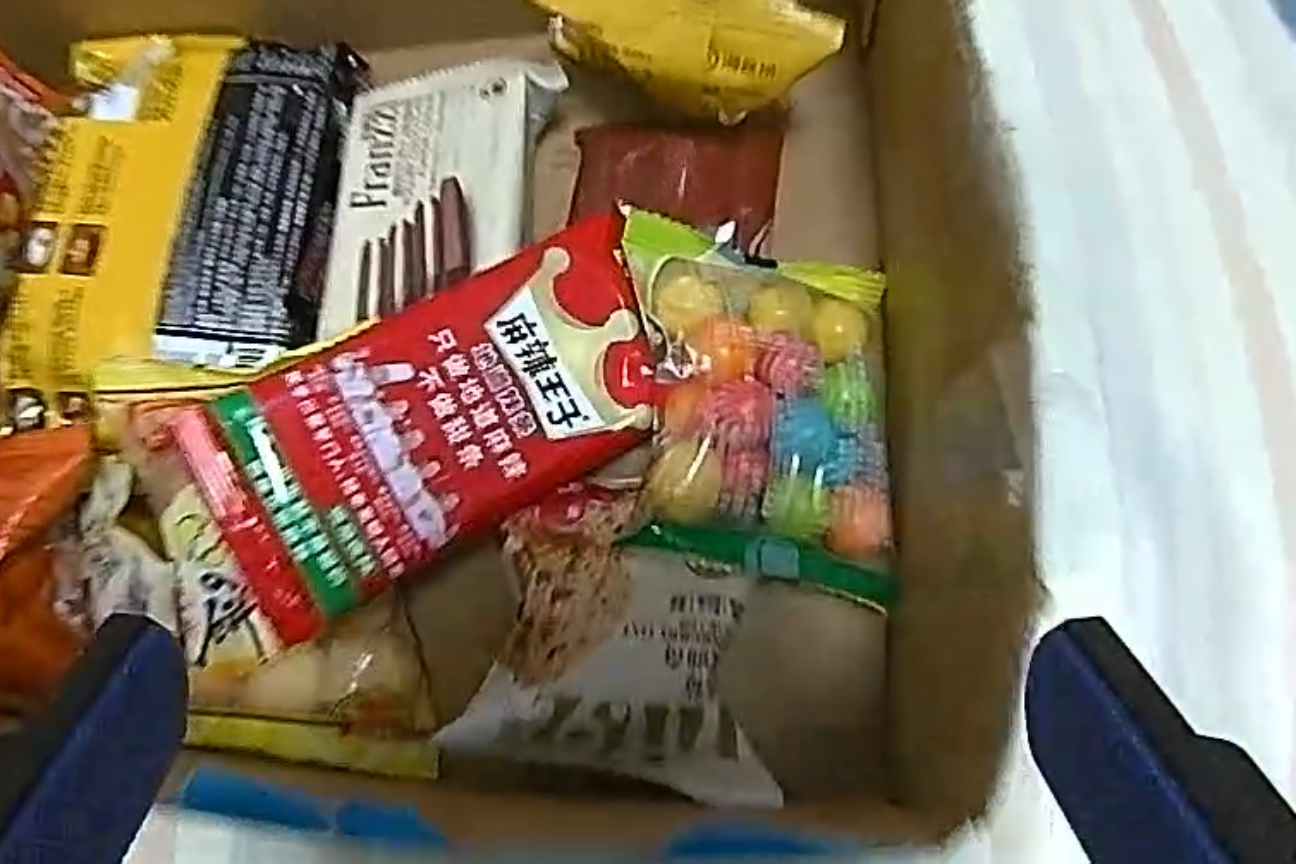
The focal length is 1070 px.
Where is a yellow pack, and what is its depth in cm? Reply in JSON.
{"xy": [710, 40], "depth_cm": 26.7}
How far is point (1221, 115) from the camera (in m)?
0.300
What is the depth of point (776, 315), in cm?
25.8
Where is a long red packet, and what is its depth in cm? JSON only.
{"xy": [337, 474], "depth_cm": 24.4}
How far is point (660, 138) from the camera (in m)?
0.307
